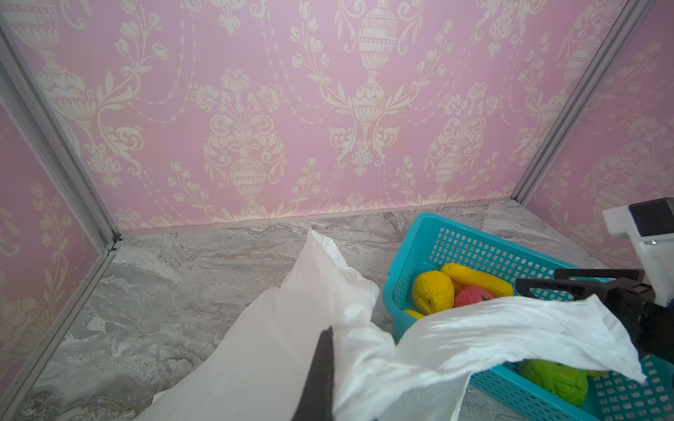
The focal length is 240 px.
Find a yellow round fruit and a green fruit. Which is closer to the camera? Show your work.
Yellow round fruit: pixel (434, 288), depth ≈ 43.7 cm
Green fruit: pixel (560, 379), depth ≈ 32.8 cm
Comparison: 32.8 < 43.7
Closer: green fruit
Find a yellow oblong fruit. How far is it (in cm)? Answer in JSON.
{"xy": [464, 276], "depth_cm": 47.2}
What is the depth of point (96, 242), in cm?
52.9
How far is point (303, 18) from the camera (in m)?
0.437
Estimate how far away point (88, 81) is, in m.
0.409
